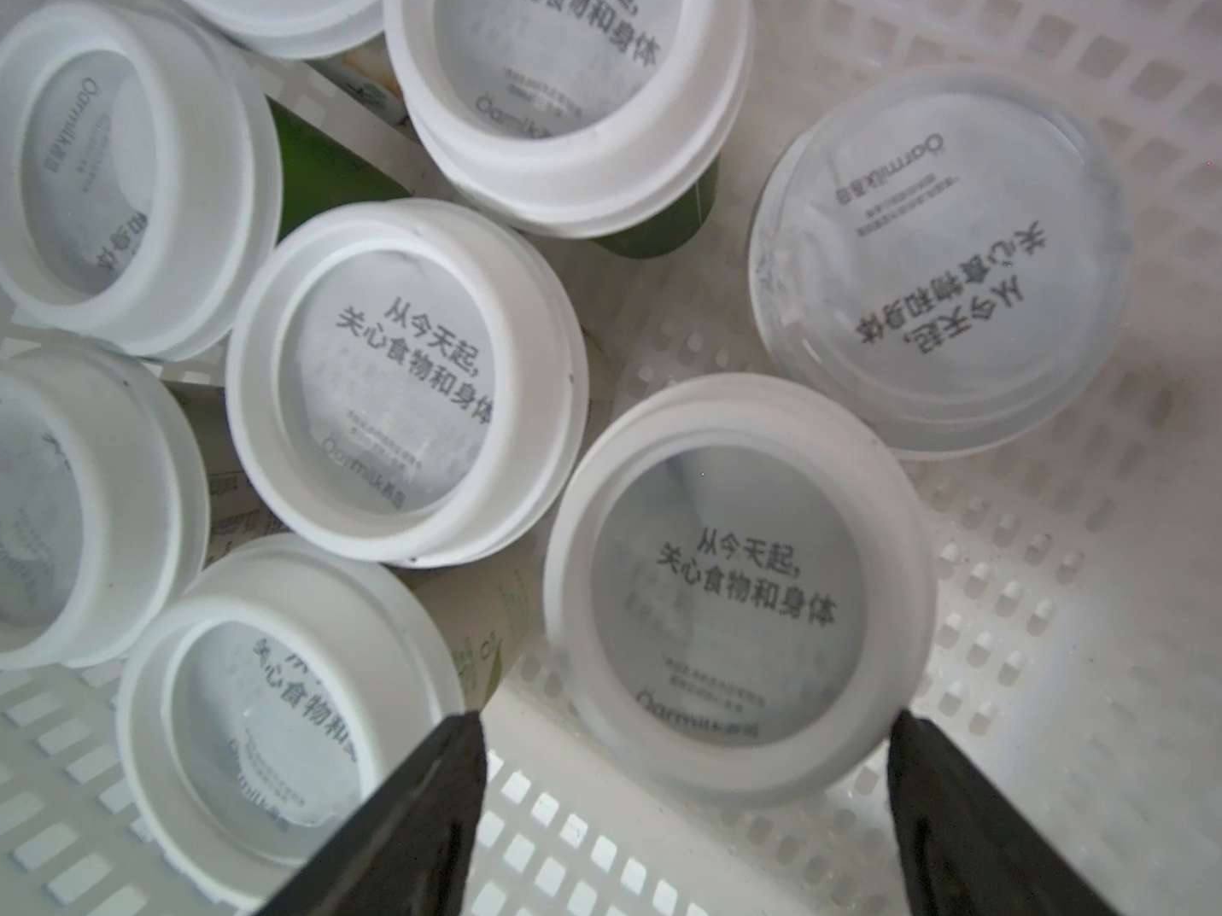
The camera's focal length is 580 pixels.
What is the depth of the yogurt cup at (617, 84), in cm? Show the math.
Physical size ~ 6.4 cm
Edge pixels: (402, 84), (745, 84)
Apparent size = 745 - 402 = 343 px
Depth = focal length * physical size / apparent size = 580 * 6.4 / 343 = 10.8 cm
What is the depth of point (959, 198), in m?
0.11
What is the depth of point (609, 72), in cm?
10.7
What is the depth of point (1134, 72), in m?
0.11
